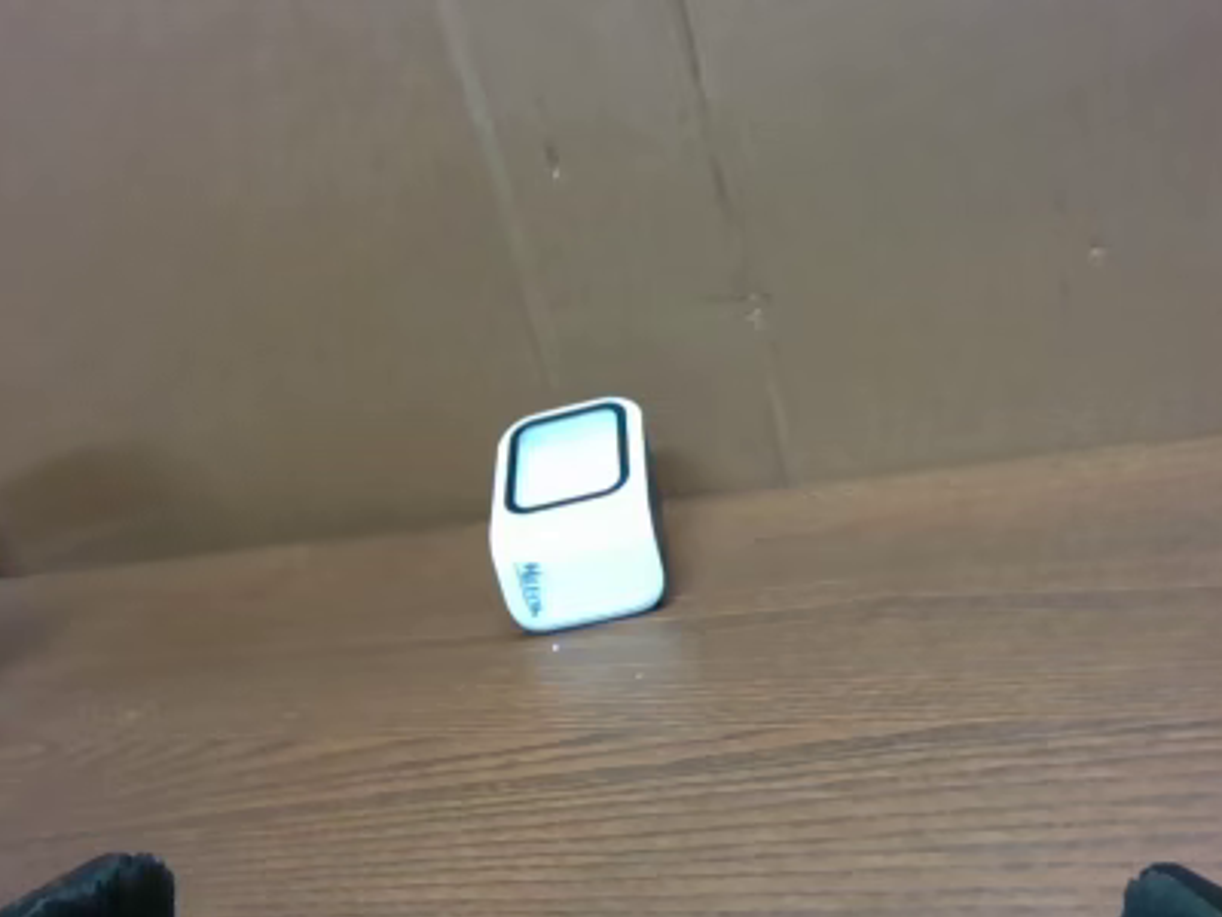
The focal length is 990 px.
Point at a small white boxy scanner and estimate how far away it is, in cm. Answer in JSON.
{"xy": [572, 533], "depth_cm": 53.0}
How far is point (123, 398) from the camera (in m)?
0.805
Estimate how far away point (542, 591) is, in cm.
54.1
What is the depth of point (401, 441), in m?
0.739
